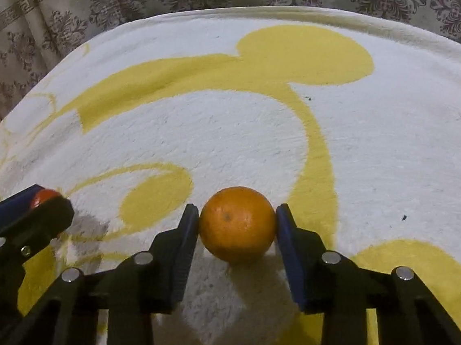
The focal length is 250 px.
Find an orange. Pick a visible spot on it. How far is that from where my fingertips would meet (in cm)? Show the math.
Where the fingertips would meet: pixel (237, 217), depth ~ 12.9 cm
Orange: pixel (236, 219), depth ~ 11.1 cm
Forward = object depth - fingertip depth = 11.1 - 12.9 = -1.8 cm
Right of the fingertips ~ 0.0 cm
Down from the fingertips ~ -0.5 cm
Total distance = sqrt(forward**2 + right**2 + down**2) = sqrt((-1.8)**2 + 0.0**2 + (-0.5)**2) = 1.9 cm
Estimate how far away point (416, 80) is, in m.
0.19
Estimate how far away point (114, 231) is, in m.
0.14
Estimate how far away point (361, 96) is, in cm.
18.8
